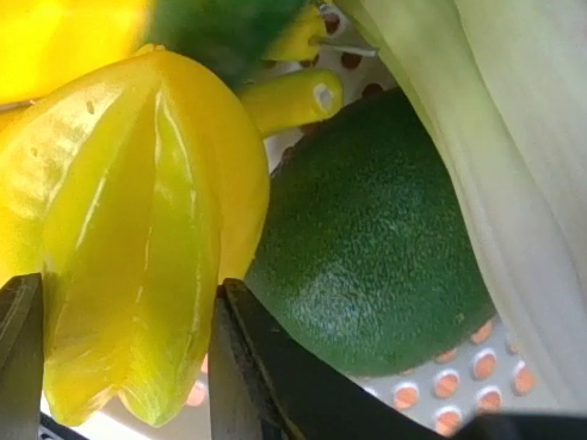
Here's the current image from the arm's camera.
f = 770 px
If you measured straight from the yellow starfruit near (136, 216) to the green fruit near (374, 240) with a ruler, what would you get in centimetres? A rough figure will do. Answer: 7 cm
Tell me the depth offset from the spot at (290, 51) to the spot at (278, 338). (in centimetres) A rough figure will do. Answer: -8 cm
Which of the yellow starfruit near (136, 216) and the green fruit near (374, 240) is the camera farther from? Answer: the green fruit
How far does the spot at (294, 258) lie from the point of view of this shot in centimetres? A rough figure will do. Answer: 20 cm
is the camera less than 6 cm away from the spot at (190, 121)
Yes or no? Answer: no
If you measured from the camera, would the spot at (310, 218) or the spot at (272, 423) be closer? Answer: the spot at (272, 423)
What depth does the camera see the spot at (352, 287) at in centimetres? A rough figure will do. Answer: 20 cm
